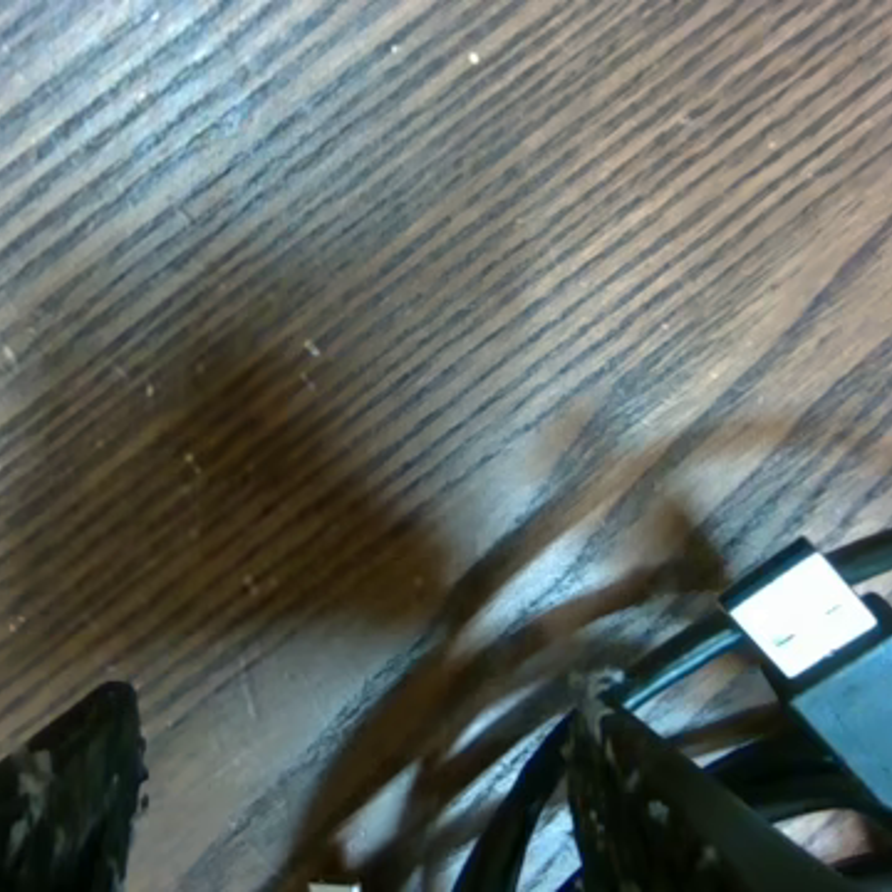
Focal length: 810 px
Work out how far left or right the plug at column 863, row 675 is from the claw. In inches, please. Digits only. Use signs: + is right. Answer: 2.2
